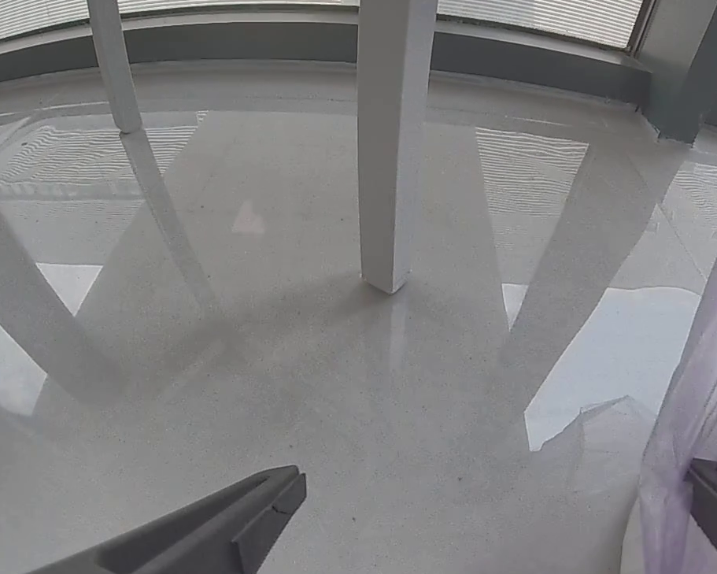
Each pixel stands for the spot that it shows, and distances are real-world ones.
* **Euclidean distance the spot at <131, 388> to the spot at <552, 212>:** 0.34 m
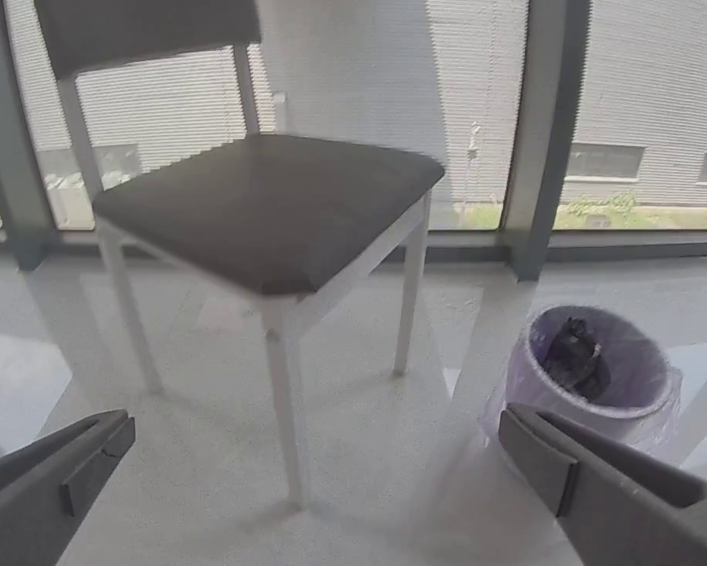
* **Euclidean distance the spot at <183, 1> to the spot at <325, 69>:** 0.45 m
